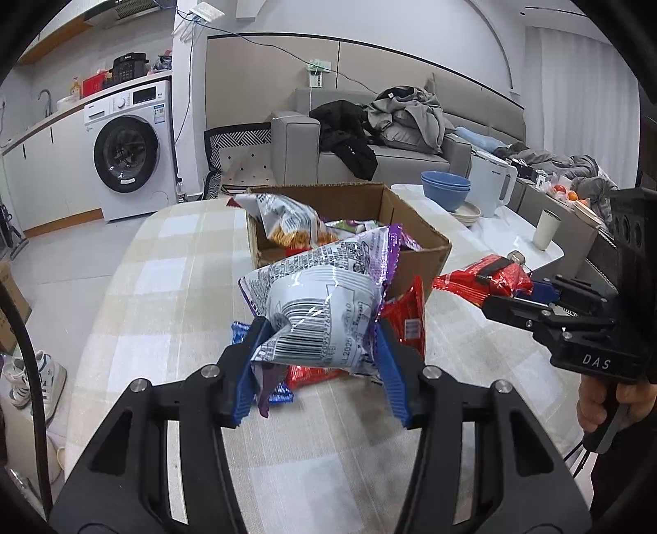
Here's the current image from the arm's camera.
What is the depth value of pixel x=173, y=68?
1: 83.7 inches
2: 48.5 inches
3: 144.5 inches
2

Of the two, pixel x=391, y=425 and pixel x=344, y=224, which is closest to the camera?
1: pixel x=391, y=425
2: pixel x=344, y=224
1

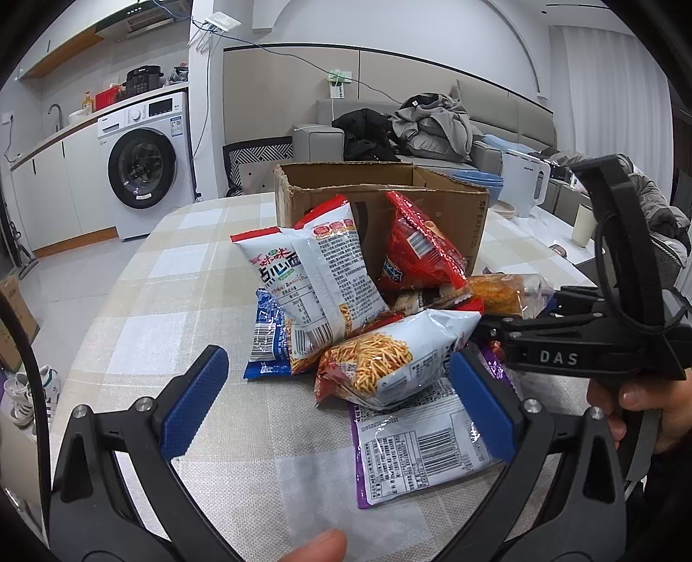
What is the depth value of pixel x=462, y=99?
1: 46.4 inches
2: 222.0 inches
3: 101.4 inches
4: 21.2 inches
3

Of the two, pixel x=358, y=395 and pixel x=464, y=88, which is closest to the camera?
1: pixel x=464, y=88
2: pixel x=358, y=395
2

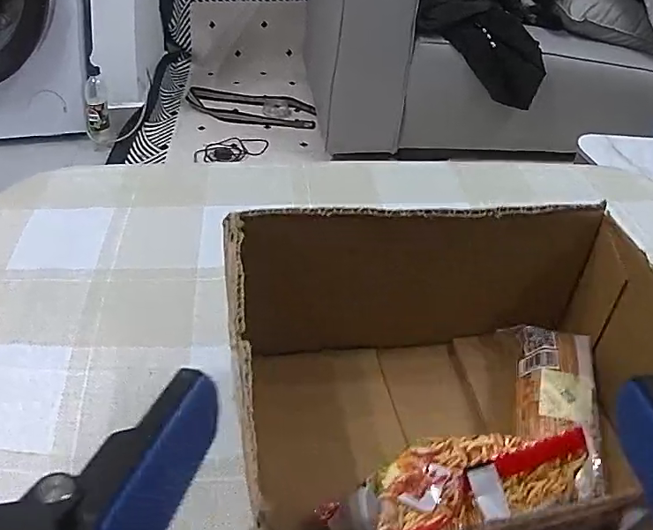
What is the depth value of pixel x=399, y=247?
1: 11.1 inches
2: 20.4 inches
1

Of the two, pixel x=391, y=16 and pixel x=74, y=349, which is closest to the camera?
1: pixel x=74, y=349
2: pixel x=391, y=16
1

